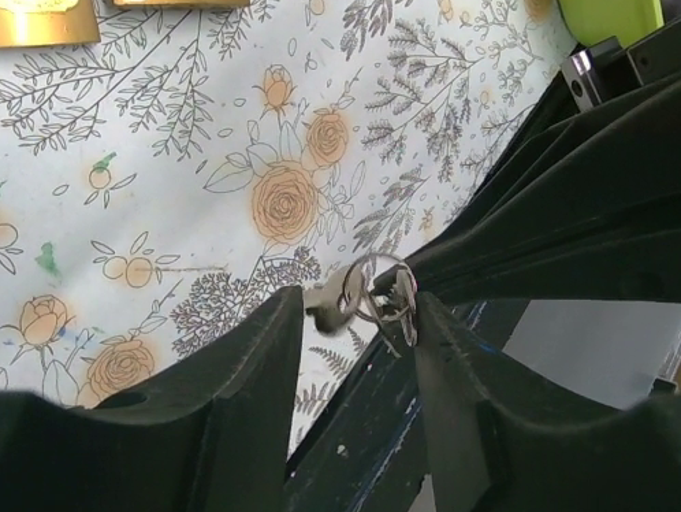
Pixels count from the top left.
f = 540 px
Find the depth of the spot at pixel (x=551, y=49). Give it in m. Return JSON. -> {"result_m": 0.400}
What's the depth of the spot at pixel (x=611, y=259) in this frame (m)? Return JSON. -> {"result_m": 0.121}
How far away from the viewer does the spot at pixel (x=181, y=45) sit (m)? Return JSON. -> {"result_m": 0.219}
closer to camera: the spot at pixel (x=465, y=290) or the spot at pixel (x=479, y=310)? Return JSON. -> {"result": "spot at pixel (x=465, y=290)"}
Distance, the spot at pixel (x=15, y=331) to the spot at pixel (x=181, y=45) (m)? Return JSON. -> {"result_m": 0.128}
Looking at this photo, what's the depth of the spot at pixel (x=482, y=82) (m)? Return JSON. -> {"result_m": 0.351}
